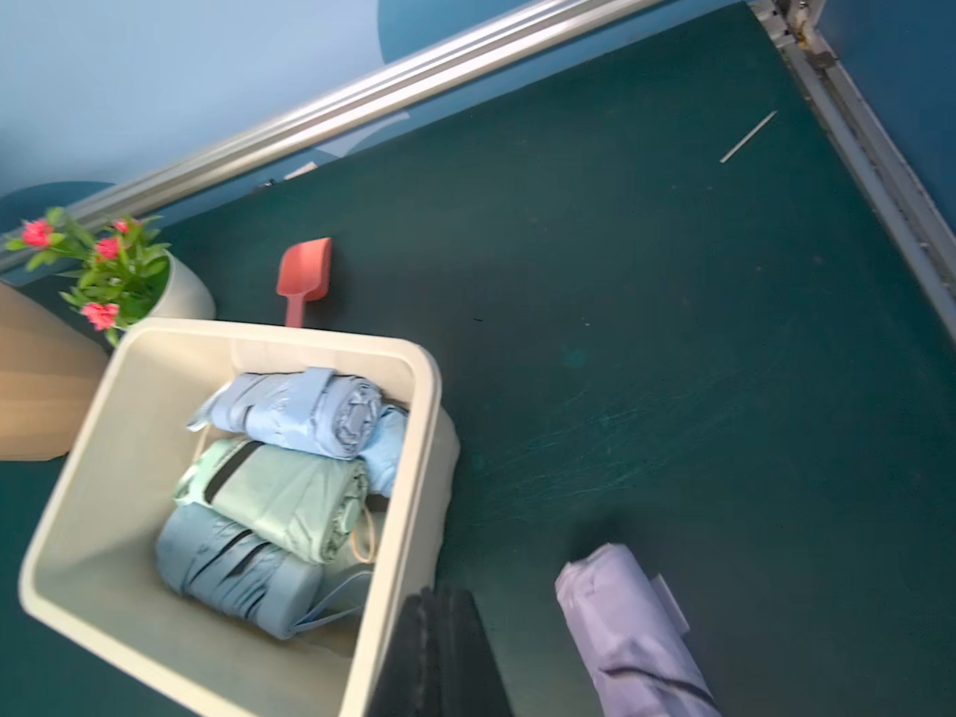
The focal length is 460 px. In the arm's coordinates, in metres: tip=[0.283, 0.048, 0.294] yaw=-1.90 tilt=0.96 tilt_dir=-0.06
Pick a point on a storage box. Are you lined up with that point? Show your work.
Storage box: at (284, 694)
Going straight down, the gripper lands at: (562, 611)
Error right in the picture: about -0.161 m
Error up in the picture: about -0.042 m
Picture right, in the arm's axes = (cos(yaw), sin(yaw)) = (cos(-1.90), sin(-1.90)) = (-0.323, -0.946)
Picture up, in the arm's axes = (-sin(yaw), cos(yaw)) = (0.946, -0.323)
Move = error right * picture right + error up * picture up = -0.161 * (-0.323, -0.946) + (-0.042) * (0.946, -0.323) = (0.012, 0.166) m
Goal = tip + move = (0.283, 0.048) + (0.012, 0.166) = (0.295, 0.214) m
Length of the move = sqrt(0.012^2 + 0.166^2) = 0.166 m
Lined up (within 0.02 m)? 0.166 >= 0.02, so no
